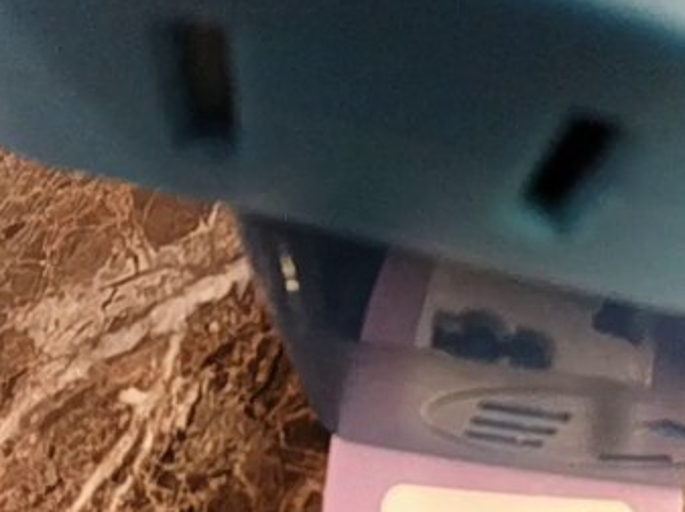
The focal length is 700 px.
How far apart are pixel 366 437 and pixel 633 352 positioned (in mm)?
43

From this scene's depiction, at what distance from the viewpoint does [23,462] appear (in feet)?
0.38

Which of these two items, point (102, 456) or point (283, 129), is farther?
point (102, 456)

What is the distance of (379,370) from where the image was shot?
0.222 ft

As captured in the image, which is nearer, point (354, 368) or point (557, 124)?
point (557, 124)

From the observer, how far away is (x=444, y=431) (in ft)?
0.26

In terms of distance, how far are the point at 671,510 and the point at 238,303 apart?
3.27 inches

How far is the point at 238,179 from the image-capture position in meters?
0.04

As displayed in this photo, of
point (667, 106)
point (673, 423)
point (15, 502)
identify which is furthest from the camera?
point (15, 502)

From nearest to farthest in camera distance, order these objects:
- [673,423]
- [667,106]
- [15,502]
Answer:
[667,106], [673,423], [15,502]

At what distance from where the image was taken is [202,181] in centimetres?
4.5

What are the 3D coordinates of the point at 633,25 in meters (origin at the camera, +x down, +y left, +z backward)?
(-0.011, -0.013, -0.028)

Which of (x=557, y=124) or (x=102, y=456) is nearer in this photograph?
(x=557, y=124)

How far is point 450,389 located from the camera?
0.07m

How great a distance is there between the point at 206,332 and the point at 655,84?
0.350ft

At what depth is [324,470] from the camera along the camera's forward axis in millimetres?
115

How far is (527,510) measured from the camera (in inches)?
3.31

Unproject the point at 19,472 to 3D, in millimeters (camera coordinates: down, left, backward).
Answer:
(38, 60, -115)

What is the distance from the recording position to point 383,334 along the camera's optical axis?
6.0 cm

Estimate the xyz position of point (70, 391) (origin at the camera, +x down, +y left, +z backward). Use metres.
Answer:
(0.024, 0.051, -0.122)

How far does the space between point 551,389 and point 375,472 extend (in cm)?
3.4

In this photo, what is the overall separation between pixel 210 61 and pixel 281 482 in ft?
0.30
